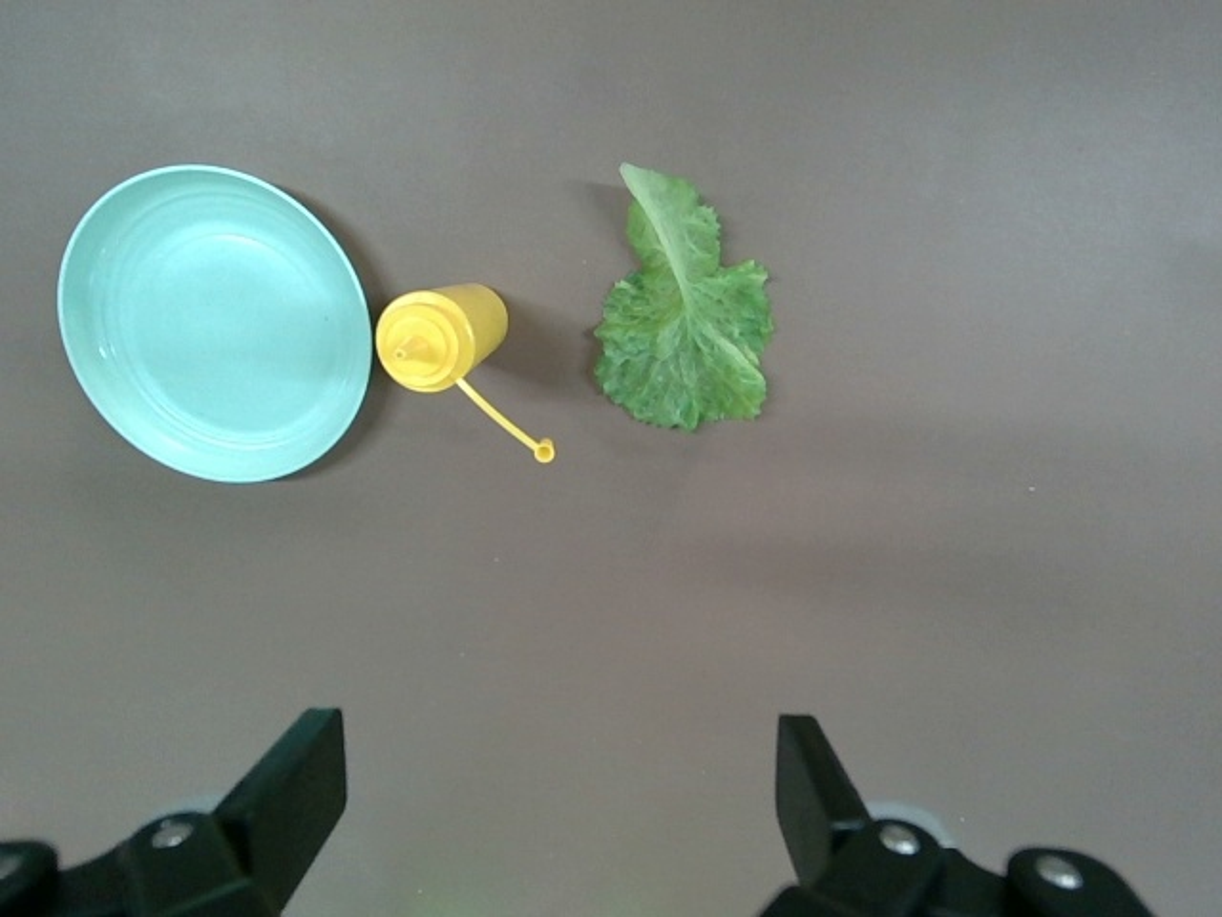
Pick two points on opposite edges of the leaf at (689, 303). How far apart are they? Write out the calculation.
True size: about 14.3 cm
Opposite edges: (669, 427), (706, 205)
Size in the image = sqrt((706 - 669)^2 + (427 - 205)^2) = 225 px
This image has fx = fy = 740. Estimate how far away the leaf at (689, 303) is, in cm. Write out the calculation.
Distance = focal length * true size / size in the image = 740 * 14.3 / 225 = 47.0 cm
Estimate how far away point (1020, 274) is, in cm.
47.4
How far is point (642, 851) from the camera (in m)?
0.61
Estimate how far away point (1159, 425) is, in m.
0.50
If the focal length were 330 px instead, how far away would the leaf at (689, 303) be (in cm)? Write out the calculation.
Distance = focal length * true size / size in the image = 330 * 14.3 / 225 = 21.0 cm
